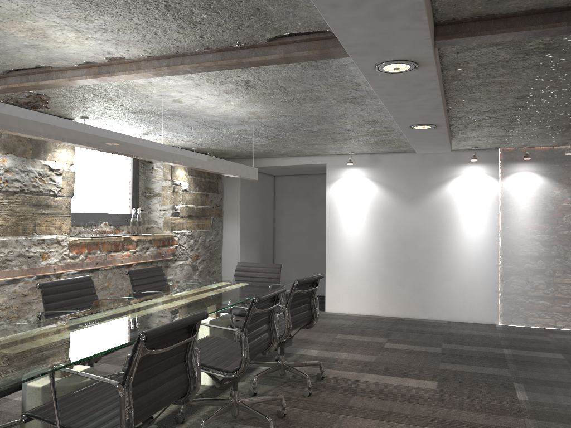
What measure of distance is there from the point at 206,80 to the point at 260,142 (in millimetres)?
2543

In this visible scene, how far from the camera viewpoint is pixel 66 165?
4.43m

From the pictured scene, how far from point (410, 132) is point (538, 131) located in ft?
4.80

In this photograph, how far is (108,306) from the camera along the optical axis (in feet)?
10.1

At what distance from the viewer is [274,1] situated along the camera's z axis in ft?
6.62

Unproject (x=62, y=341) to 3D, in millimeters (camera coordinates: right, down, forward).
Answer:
(-994, 567, 2200)

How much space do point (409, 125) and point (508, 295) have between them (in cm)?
203

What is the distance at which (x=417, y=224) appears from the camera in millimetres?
6358

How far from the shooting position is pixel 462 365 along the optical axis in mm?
4296

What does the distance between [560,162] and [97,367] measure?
3.75 metres

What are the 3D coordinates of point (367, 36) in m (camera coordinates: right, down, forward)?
(0.33, -0.73, 2.03)

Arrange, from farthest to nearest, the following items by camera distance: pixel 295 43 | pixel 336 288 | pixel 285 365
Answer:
pixel 336 288 > pixel 285 365 > pixel 295 43

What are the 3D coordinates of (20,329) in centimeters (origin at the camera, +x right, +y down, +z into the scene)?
(-131, 57, 243)

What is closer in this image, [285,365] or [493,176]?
[285,365]

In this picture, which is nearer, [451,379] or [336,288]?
[451,379]

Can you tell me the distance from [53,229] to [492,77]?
3.65 metres

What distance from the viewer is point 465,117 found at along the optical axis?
4.24 meters

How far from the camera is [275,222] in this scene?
334 inches

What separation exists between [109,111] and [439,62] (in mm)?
2717

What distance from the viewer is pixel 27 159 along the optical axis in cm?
404

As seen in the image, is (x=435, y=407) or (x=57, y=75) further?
(x=435, y=407)

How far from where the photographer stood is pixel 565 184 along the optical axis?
2074 mm

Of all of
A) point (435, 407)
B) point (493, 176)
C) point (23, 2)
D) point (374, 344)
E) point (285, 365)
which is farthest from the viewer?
point (493, 176)
